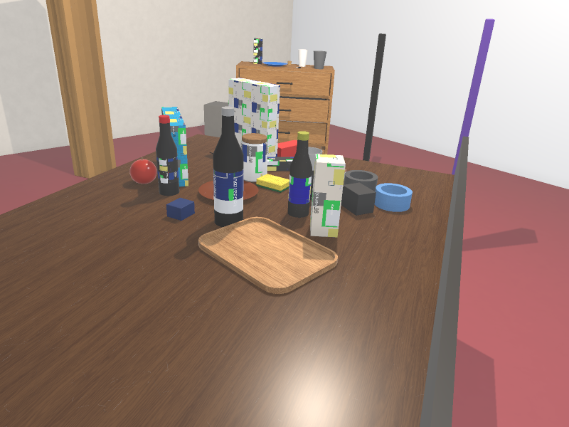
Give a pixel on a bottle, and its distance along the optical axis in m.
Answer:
(227, 174), 1.072 m

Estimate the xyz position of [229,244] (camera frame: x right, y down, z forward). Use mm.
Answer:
(-132, 74, 1049)

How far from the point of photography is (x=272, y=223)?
114.5 centimetres

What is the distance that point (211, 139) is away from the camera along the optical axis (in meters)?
1.89

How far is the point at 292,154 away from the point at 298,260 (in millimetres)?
767

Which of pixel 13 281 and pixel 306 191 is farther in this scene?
pixel 306 191

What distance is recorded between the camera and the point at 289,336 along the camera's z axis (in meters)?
0.77

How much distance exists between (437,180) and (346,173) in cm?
36.2

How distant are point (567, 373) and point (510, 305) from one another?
416mm

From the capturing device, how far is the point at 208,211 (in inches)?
48.13

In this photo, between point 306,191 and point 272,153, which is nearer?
point 306,191

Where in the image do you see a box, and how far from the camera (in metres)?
(255, 109), 1.555 metres

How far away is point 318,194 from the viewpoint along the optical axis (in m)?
1.06

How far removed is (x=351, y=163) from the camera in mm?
1672

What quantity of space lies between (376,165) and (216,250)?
861mm

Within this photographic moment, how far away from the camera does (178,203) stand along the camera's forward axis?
3.832 feet

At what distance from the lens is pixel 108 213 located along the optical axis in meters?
1.18

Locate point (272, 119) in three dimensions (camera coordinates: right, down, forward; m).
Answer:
(-0.044, -0.331, 1.549)

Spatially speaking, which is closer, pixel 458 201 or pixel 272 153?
pixel 458 201
